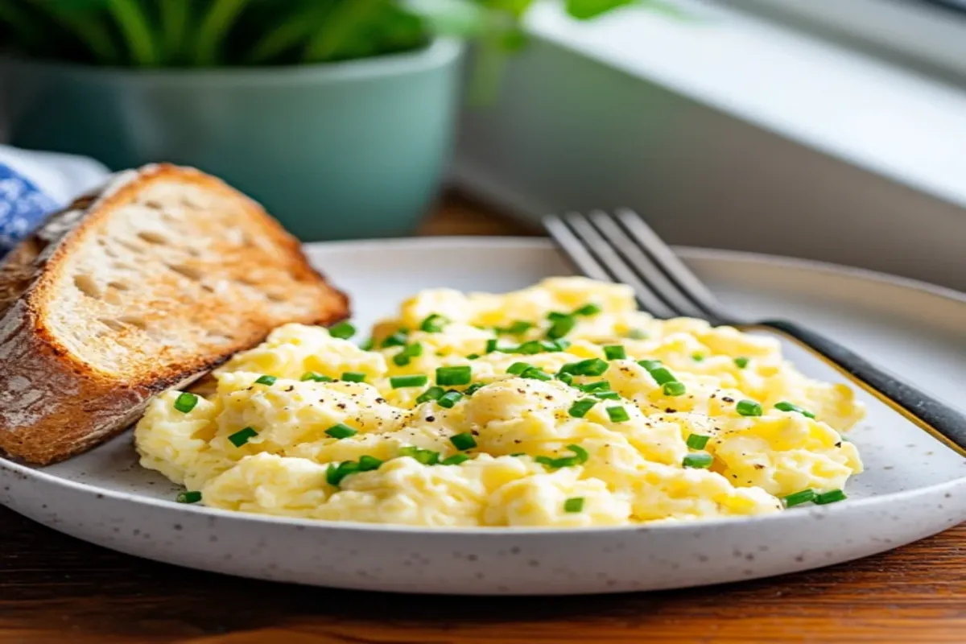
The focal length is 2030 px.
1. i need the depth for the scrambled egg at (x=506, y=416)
15.2 inches.
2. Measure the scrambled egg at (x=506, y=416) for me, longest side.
5.5 inches.
